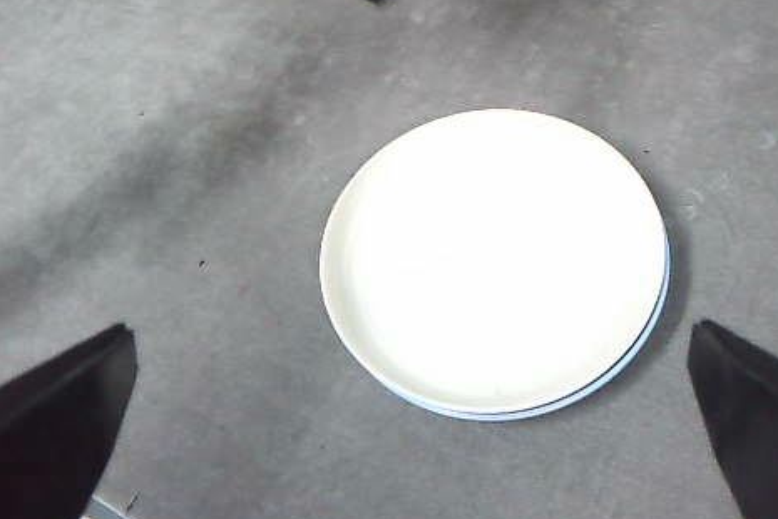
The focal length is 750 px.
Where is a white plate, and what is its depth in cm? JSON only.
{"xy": [496, 262], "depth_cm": 46.8}
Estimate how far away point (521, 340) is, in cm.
43.2
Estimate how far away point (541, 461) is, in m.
0.40
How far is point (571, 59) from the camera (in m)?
0.57
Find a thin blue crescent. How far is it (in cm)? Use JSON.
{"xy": [591, 390], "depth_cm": 38.8}
